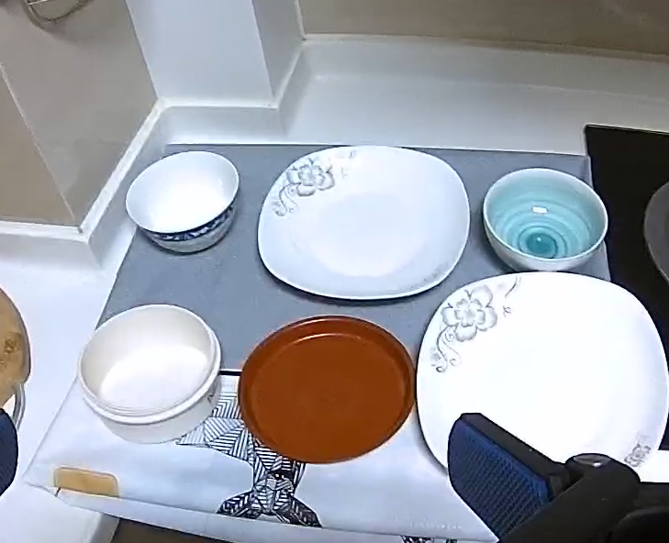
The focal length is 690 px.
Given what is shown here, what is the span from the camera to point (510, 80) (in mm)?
840

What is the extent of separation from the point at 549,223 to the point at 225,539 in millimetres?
430

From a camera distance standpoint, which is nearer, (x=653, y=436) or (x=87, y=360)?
(x=653, y=436)

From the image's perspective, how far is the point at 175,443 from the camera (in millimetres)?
559

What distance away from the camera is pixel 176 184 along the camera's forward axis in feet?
2.438

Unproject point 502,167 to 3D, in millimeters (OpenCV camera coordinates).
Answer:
(187, -113, 737)

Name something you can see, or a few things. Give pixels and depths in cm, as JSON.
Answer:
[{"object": "grey mat", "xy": [223, 299], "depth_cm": 65.8}, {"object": "teal bowl", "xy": [544, 218], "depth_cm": 67.9}, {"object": "white square flowered plate", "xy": [365, 221], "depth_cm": 70.0}, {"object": "brown round plate", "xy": [326, 388], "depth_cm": 58.2}, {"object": "cream bowl", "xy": [150, 372], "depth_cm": 60.9}]

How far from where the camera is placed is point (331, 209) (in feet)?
2.352

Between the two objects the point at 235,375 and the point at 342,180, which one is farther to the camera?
the point at 342,180

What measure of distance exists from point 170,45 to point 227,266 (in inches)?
11.28

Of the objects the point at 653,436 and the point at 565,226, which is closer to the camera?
the point at 653,436

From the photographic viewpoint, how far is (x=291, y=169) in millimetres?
733

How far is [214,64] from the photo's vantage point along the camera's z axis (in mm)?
781

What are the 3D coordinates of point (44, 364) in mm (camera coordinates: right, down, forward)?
(-285, 94, 633)

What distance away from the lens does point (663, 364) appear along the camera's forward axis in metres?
0.536

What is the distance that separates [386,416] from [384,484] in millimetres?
59

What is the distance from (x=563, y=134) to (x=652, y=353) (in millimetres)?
316

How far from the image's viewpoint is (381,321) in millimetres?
626
